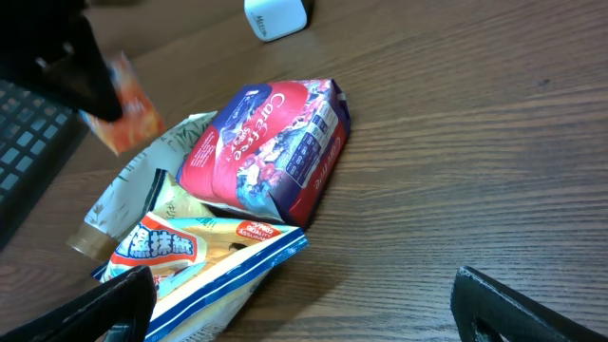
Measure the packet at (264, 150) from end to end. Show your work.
Real size ≈ 12.6 cm
Opposite edges: (236, 212), (297, 81)
Size in the image = √((297 - 236)² + (212 - 81)²) = 145 px
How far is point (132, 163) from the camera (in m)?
0.345
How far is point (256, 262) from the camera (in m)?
0.182
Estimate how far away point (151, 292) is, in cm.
9.4
